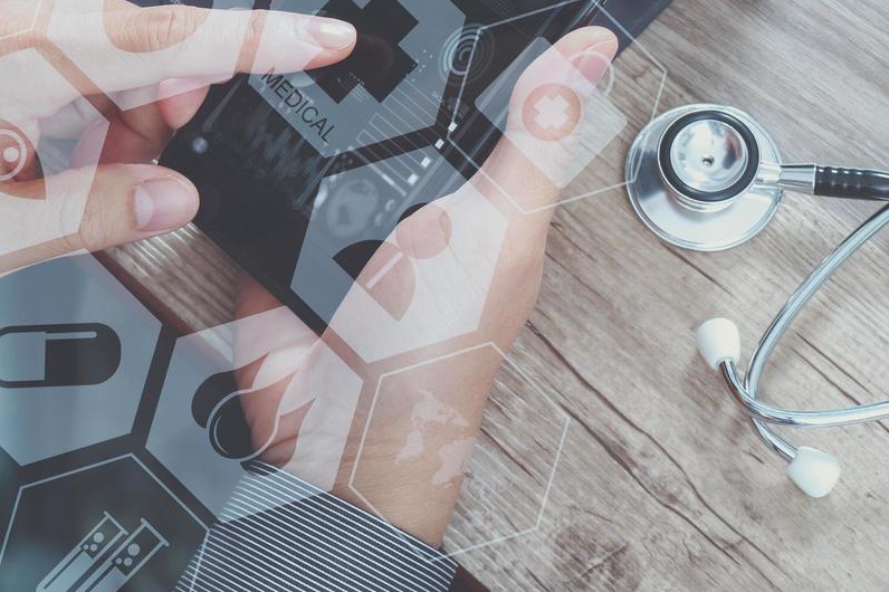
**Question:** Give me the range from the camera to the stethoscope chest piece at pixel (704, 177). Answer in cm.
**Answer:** About 31.8 centimeters from the camera.

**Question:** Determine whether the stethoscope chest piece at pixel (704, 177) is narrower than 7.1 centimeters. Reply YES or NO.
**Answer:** YES

